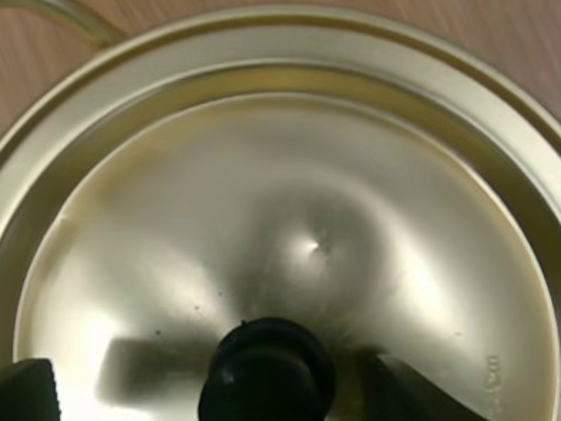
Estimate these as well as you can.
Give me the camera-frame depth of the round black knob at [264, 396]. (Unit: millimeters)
112
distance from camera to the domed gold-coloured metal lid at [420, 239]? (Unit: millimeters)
132
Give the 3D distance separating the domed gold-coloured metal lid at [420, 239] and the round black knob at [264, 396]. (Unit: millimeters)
52
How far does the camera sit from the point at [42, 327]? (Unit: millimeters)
141
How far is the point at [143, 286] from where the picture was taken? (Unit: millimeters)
139
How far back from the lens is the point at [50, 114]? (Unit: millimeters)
134
